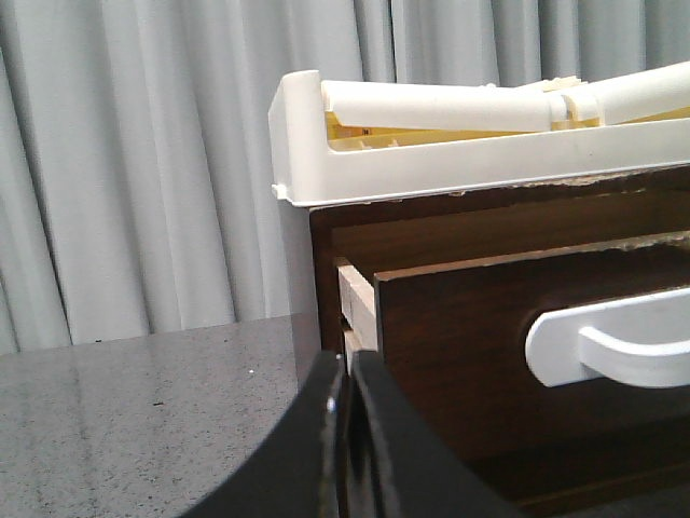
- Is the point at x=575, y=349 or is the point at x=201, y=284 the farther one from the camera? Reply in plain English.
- The point at x=201, y=284 is the farther one.
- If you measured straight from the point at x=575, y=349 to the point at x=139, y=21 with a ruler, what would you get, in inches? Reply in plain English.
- I'd say 29.5 in.
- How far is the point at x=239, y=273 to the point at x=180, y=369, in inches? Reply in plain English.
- They're about 8.4 in apart.
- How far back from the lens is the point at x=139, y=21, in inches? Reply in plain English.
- Looks like 29.6 in.
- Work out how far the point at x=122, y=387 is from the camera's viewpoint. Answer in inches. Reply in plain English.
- The camera is 24.5 in from the point at x=122, y=387.
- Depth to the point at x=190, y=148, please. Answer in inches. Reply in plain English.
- About 30.9 in from the camera.
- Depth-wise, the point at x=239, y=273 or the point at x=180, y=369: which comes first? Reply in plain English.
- the point at x=180, y=369
